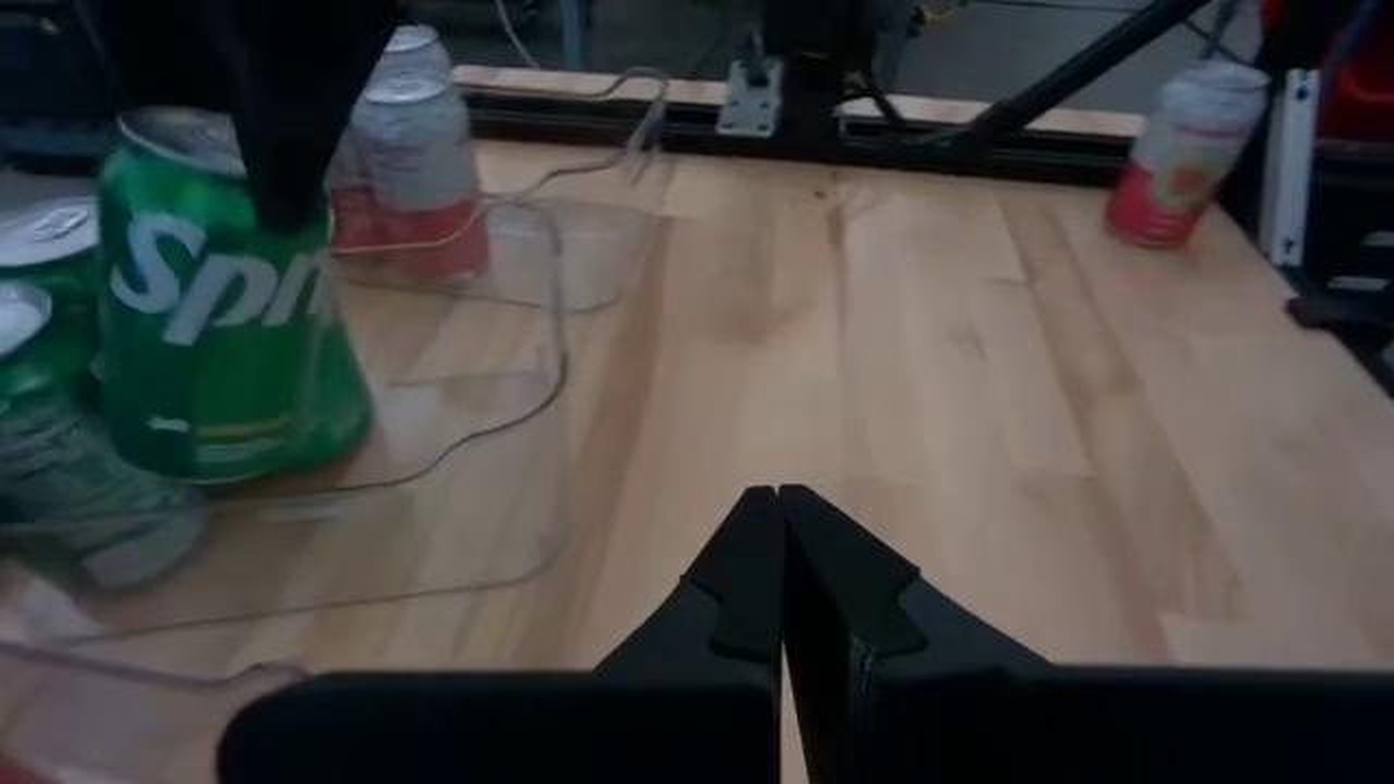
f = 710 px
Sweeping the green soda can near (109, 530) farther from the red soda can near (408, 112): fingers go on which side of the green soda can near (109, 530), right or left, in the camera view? Right
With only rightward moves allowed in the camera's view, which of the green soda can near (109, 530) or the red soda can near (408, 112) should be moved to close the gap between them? The green soda can
